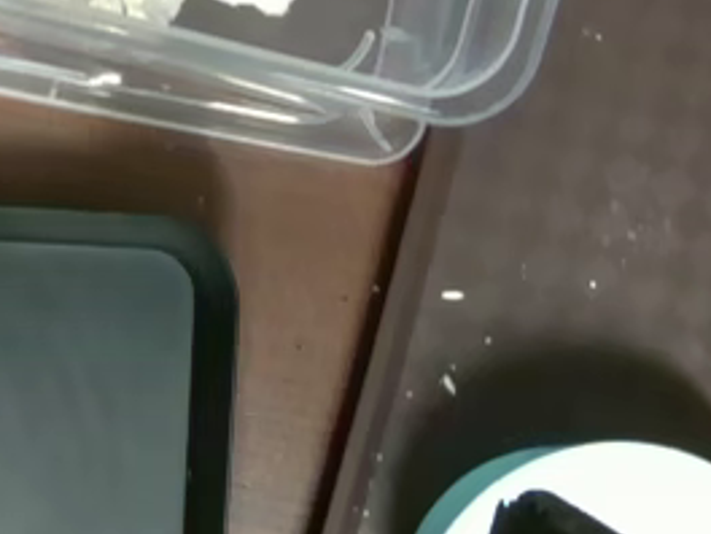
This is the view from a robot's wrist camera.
As the crow flies, the surface at 448,419 to the surface at 488,203 is 7.2 cm.
As the crow flies, the surface at 302,529 to the surface at 596,214 is 14.3 cm.
As the crow flies, the surface at 311,395 to the surface at 626,17 is 16.5 cm.
The camera is separated from the surface at 311,395 by 29.6 cm.
The camera is separated from the surface at 348,362 by 29.8 cm.
Measured from the camera, the surface at 626,17 is 31.7 cm away.
The distance from the camera to the surface at 596,214 comes out to 31.5 cm.
By my estimate, the surface at 302,529 is 29.5 cm from the camera.
